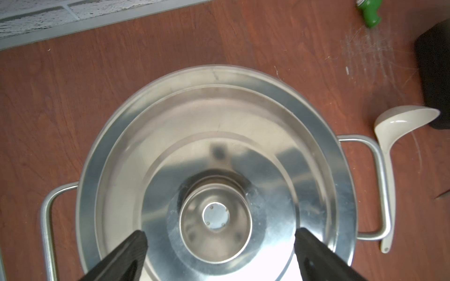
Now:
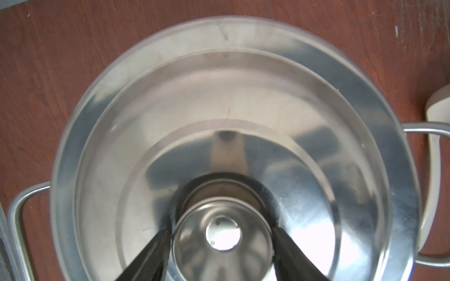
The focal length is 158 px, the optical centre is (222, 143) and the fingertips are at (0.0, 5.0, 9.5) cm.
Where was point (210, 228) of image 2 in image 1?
[206, 211]
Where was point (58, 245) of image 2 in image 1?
[78, 234]
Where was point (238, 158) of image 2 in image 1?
[226, 158]
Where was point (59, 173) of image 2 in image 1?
[86, 174]
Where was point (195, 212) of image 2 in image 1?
[195, 196]
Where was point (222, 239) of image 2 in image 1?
[215, 221]
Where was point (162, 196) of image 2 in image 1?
[171, 188]
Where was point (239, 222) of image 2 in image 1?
[227, 206]
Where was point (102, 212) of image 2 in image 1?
[123, 202]
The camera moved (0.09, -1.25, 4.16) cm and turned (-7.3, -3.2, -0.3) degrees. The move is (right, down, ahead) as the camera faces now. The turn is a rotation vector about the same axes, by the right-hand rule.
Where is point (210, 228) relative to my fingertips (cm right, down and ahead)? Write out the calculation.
Same point in image 1: (206, 211)
Lens distortion: small
Without the rotation = (206, 211) rotated by (7.3, 3.2, 0.3) degrees = (215, 188)
Parallax in y = 188 - 228 = -40 px
Pixels from centre = 188 - 143 = 45 px
Depth = (focal length * move down - pixels from centre * move ahead) / parallax = (158 * (-1.25) - 45 * 4.16) / (-40) = (-197.5 - 187.2) / (-40) = -384.7 / (-40) = 9.6 cm
Right of the camera ~ -0.7 cm
Down from the camera ~ 4.9 cm
Offset = (right, down, depth) - fingertips = (-0.7, 4.9, 9.6) - (0.0, 5.0, 9.5) = (-0.7, -0.1, 0.1) cm
Would closing now pinch that exact spot? yes
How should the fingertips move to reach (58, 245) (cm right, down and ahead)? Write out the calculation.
Same point in image 1: (78, 234)
Lens distortion: small
Without the rotation = (78, 234) rotated by (7.3, 3.2, 0.3) degrees = (101, 205)
Parallax in x = 101 - 58 = 43 px
Pixels from centre = 101 - 222 = -121 px
Depth = (focal length * move right - pixels from centre * move ahead) / parallax = (158 * 0.09 - (-121) * 4.16) / 43 = (14.22 - (-503.36)) / 43 = 517.58 / 43 = 12.0 cm
Right of the camera ~ -12.6 cm
Down from the camera ~ 7.3 cm
Offset = (right, down, depth) - fingertips = (-12.6, 7.3, 12.0) - (0.0, 5.0, 9.5) = (-12.6, 2.3, 2.5) cm
Would closing now pinch that exact spot? no
